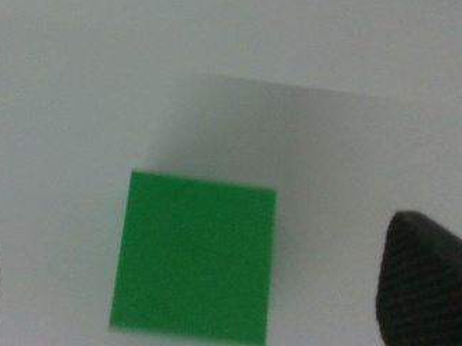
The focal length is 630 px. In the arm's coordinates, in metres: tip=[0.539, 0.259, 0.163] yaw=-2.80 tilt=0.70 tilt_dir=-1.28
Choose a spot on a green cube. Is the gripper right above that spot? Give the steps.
Green cube: pixel (195, 256)
Where the gripper would land: (154, 293)
Error right in the image: about 0.014 m
Error up in the image: about 0.012 m
Image right, in the arm's axes = (cos(yaw), sin(yaw)) = (cos(-2.80), sin(-2.80)) = (-0.942, -0.335)
Image up, in the arm's axes = (-sin(yaw), cos(yaw)) = (0.335, -0.942)
Move = error right * image right + error up * image up = 0.014 * (-0.942, -0.335) + 0.012 * (0.335, -0.942) = (-0.009, -0.016) m
New position = tip + move = (0.539, 0.259) + (-0.009, -0.016) = (0.530, 0.243) m
Length of the move = sqrt((-0.009)^2 + (-0.016)^2) = 0.018 m
Lined up (within 0.02 m)? 0.018 < 0.02, so yes
